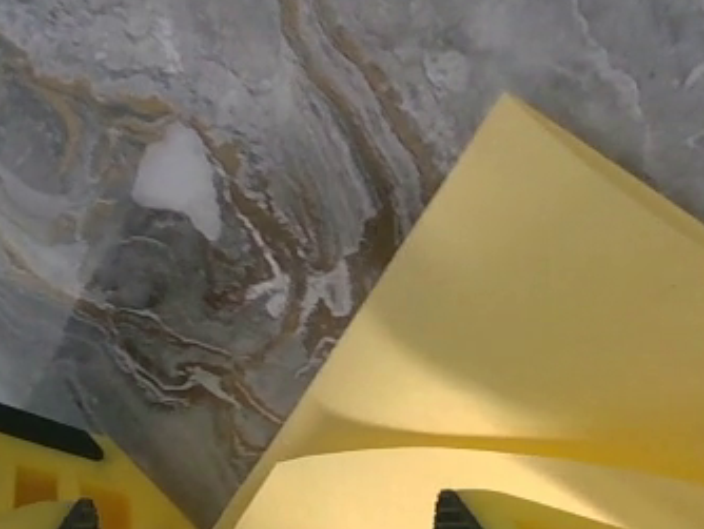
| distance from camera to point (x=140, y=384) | 16 cm |
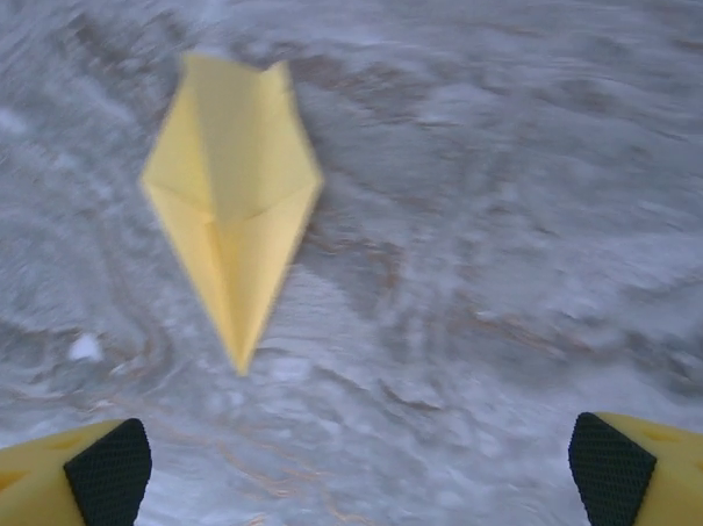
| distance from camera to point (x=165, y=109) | 32 cm |
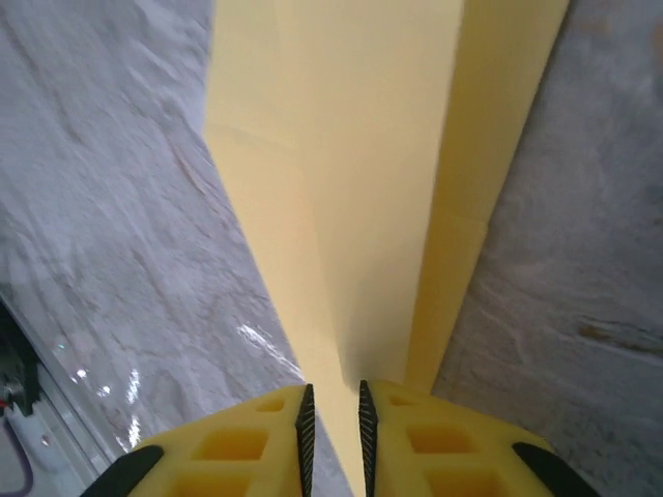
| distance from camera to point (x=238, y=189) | 13 cm |
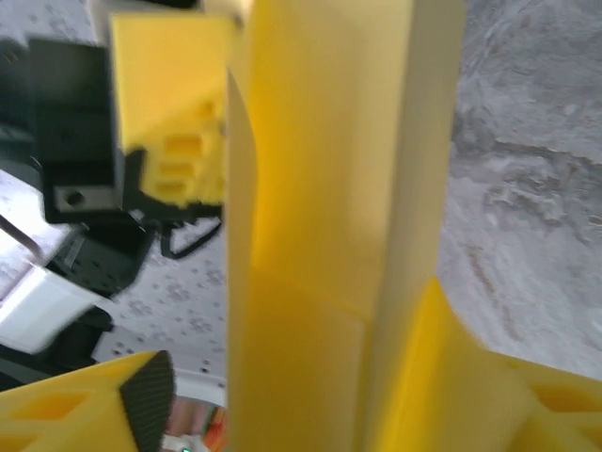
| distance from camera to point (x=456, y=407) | 8 cm |
